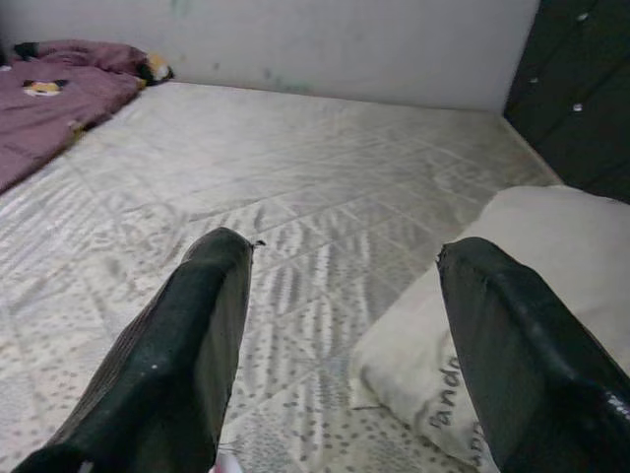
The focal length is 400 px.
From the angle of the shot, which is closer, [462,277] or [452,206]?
[462,277]

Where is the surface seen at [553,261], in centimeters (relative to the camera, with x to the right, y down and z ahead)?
(28.7, 3.4, 47.7)

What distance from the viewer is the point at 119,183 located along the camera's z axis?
838 millimetres

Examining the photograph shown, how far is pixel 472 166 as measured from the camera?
1028 mm

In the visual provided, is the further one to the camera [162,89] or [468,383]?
[162,89]

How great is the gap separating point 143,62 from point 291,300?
3.644 feet

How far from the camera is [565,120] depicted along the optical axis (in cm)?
100.2

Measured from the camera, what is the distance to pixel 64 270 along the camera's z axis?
0.623 meters

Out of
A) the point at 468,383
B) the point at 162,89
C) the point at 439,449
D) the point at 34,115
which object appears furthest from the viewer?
the point at 162,89

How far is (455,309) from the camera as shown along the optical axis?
0.096 m

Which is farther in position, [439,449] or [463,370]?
[439,449]

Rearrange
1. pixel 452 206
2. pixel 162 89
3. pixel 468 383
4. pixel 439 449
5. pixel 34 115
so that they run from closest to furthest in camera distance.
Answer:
pixel 468 383, pixel 439 449, pixel 452 206, pixel 34 115, pixel 162 89

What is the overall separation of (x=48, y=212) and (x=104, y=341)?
362 mm

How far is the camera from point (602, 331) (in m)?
0.390

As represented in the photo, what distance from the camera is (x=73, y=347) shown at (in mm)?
514

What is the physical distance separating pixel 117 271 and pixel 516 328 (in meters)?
0.663

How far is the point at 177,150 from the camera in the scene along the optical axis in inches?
38.54

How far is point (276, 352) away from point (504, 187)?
70.8cm

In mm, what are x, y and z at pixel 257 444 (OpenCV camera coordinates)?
(-62, 228, 429)

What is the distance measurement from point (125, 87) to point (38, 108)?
0.257 meters

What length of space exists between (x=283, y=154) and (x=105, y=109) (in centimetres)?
53.9

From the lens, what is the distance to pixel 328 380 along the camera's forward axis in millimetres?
498

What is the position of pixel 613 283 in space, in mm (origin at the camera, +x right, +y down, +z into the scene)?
(332, 55, 441)
